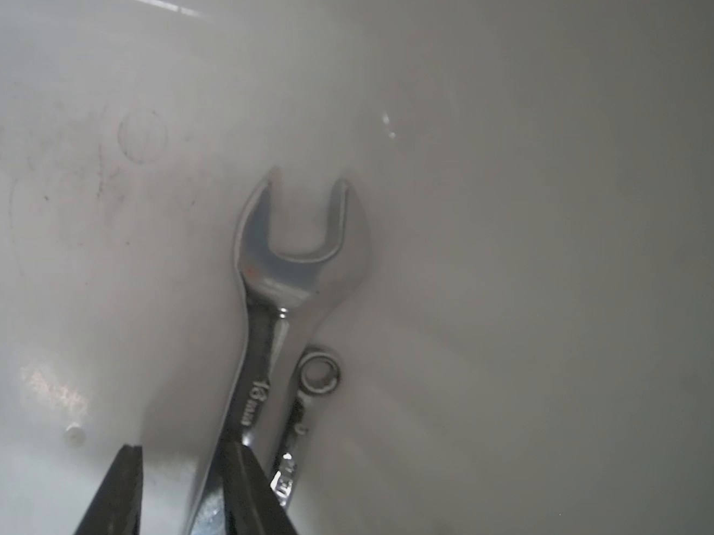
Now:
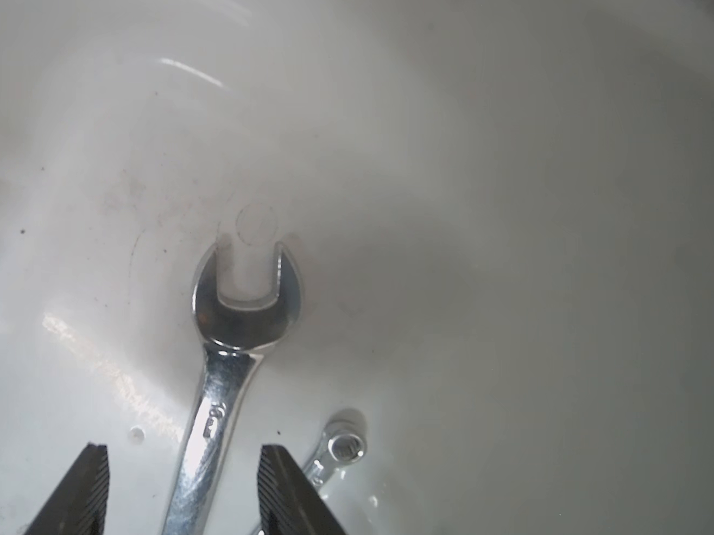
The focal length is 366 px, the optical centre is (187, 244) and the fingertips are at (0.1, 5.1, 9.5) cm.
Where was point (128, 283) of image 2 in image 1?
[11, 252]
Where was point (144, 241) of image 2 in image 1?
[19, 194]
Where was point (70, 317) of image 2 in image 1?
out of view
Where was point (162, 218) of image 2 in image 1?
[33, 159]
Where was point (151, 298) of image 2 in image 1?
[43, 262]
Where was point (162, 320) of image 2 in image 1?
[65, 284]
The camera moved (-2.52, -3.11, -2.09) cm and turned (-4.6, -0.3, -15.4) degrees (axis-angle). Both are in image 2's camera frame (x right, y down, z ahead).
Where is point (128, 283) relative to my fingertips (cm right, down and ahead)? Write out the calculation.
Same point in image 1: (11, 252)
Lens distortion: small
With the camera's turn undone = (11, 252) rotated by (4.6, 0.3, 15.4) degrees = (20, 176)
Parallax in x = 20 - 128 = -108 px
Pixels from centre = 20 - 187 = -167 px
Depth = (focal length * move right - pixels from centre * move ahead) / parallax = (366 * (-2.52) - (-167) * (-2.09)) / (-108) = (-922.32 - 349.03) / (-108) = -1271.35 / (-108) = 11.8 cm
Right of the camera = (x - centre x) * depth / focal length = (128 - 187) * 11.8 / 366 = -1.9 cm
Down from the camera = (y - centre y) * depth / focal length = (283 - 244) * 11.8 / 366 = 1.3 cm
From the fingertips = (right, down, depth) - fingertips = (-1.9, 1.3, 11.8) - (0.1, 5.1, 9.5) = (-2.0, -3.8, 2.3) cm
Between the fingers? no
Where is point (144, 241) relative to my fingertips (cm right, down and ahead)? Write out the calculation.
Same point in image 1: (19, 194)
Lens distortion: small
With the camera's turn undone = (19, 194) rotated by (4.6, 0.3, 15.4) degrees = (42, 121)
Parallax in y = 121 - 241 = -120 px
Pixels from centre = 121 - 244 = -123 px
Depth = (focal length * move down - pixels from centre * move ahead) / parallax = (366 * (-3.11) - (-123) * (-2.09)) / (-120) = (-1138.26 - 257.07) / (-120) = -1395.33 / (-120) = 11.6 cm
Right of the camera = (x - centre x) * depth / focal length = (144 - 187) * 11.6 / 366 = -1.4 cm
Down from the camera = (y - centre y) * depth / focal length = (241 - 244) * 11.6 / 366 = -0.1 cm
From the fingertips = (right, down, depth) - fingertips = (-1.4, -0.1, 11.6) - (0.1, 5.1, 9.5) = (-1.5, -5.2, 2.1) cm
Between the fingers? no
